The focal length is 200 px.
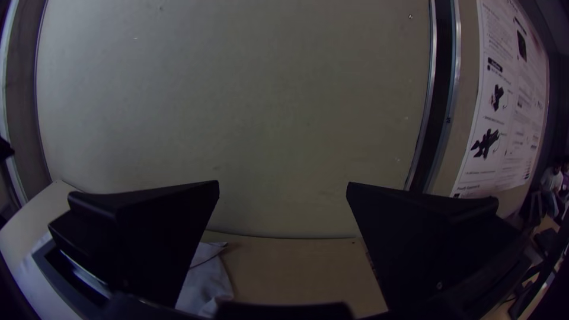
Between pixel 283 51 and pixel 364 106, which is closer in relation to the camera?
pixel 283 51

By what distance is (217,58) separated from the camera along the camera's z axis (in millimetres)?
387

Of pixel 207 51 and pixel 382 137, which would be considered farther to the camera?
pixel 382 137

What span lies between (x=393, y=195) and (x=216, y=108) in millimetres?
402

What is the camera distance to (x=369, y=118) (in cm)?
42.4

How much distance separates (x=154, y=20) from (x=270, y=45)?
11.53 inches

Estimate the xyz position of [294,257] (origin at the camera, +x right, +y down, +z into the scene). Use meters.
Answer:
(0.026, 0.292, 0.423)

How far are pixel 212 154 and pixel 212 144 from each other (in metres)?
0.024

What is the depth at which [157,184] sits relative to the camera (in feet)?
1.526

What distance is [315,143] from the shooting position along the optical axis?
0.438m

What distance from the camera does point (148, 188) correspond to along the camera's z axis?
0.468 meters

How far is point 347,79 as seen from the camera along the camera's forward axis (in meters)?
0.401

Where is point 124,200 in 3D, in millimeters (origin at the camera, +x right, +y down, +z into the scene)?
(-50, 21, 47)

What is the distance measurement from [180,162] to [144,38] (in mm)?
320

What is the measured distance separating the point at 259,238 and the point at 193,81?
41.3 centimetres

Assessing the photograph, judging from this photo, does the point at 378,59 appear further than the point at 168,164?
No

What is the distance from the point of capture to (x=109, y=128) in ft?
1.379

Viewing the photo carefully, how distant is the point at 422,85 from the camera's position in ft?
1.319

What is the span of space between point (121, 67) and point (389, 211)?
1.927 feet

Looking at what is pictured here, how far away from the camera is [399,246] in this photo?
5.8 cm

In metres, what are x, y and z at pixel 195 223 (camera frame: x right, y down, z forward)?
(-0.039, 0.039, 0.078)
